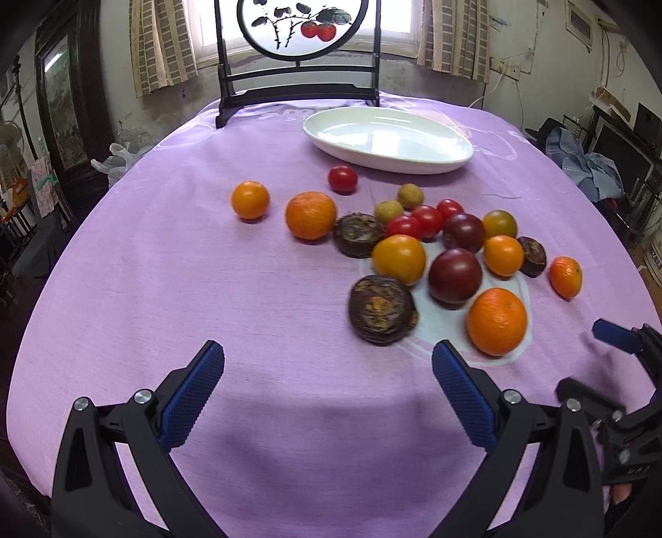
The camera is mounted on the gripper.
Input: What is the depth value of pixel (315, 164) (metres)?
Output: 0.303m or so.
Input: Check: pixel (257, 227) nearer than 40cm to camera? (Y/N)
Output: Y
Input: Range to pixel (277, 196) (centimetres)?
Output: It's roughly 25.8cm from the lens.
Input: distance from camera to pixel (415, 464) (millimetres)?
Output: Depth: 105mm.
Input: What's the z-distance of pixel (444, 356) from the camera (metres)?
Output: It's roughly 0.097m from the lens.
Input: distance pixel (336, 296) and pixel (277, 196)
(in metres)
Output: approx 0.138m
